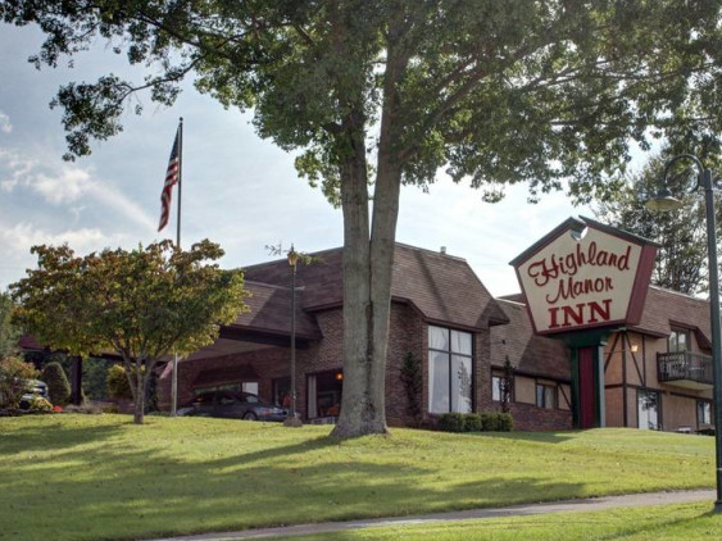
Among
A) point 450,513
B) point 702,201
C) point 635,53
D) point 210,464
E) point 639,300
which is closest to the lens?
point 450,513

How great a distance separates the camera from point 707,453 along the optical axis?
3094 centimetres

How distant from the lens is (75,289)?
97.1 feet

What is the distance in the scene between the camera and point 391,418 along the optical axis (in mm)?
39275

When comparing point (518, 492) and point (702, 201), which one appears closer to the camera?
point (518, 492)

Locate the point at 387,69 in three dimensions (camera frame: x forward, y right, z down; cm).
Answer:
(2808, 71, -526)

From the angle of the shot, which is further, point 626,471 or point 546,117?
point 546,117

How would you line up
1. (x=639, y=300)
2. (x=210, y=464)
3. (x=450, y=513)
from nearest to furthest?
(x=450, y=513), (x=210, y=464), (x=639, y=300)

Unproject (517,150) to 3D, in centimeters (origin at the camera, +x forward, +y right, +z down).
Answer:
(2685, 394, -302)

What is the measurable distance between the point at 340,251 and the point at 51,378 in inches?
482

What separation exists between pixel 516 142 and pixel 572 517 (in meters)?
12.8

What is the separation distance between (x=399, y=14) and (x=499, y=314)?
20293mm

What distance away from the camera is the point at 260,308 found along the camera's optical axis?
131ft

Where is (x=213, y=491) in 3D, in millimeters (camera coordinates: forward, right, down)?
(19498, -2657, 3991)

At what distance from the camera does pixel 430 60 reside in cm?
2603

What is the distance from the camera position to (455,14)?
23711mm

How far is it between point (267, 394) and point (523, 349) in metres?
11.1

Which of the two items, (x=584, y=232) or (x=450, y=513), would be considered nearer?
(x=450, y=513)

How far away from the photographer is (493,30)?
24.6 m

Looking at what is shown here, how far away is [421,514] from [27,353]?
5351 cm

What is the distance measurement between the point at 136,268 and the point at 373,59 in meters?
8.78

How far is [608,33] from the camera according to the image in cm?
2775

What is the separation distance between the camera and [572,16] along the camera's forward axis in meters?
25.5
